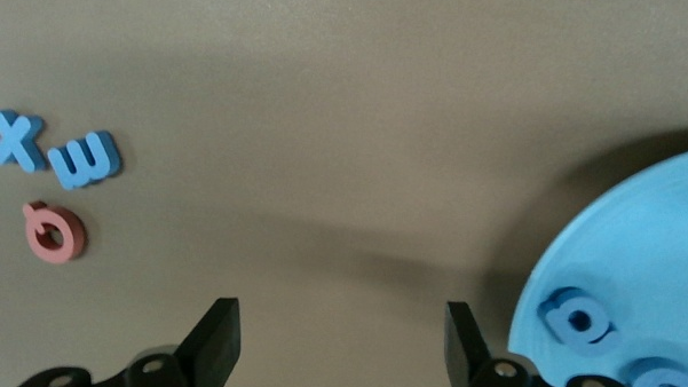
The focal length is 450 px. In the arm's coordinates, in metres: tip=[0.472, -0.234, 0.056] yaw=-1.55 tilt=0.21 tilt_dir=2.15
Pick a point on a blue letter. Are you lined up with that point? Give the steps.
Blue letter: pixel (89, 159)
Where the gripper would land: (371, 259)
Offset right in the image ≈ -0.152 m
Offset up in the image ≈ 0.050 m
Image right, in the arm's axes = (cos(yaw), sin(yaw)) = (cos(-1.55), sin(-1.55)) = (0.021, -1.000)
Image up, in the arm's axes = (-sin(yaw), cos(yaw)) = (1.000, 0.021)
Move = offset right × image right + offset up × image up = -0.152 × (0.021, -1.000) + 0.050 × (1.000, 0.021) = (0.047, 0.153) m
Target = tip + move = (0.472, -0.234) + (0.047, 0.153) = (0.519, -0.081) m
Distance to move = √(0.047² + 0.153²) = 0.160 m
Lined up (within 0.02 m)? 0.160 ≥ 0.02, so no
